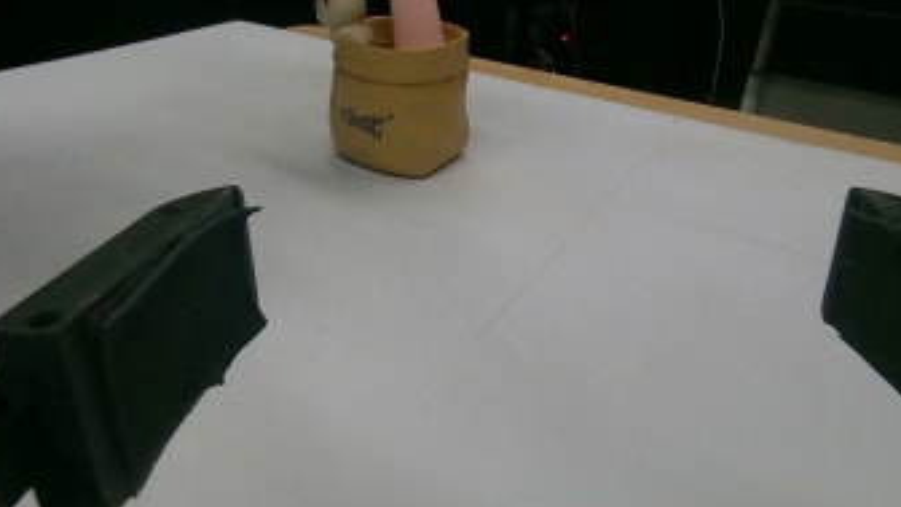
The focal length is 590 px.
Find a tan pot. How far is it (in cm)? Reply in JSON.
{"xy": [398, 97], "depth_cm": 31.4}
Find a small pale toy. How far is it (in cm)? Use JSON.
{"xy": [341, 9], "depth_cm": 31.0}
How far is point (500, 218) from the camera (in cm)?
30.2
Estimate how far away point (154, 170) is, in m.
0.339
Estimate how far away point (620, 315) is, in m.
0.239
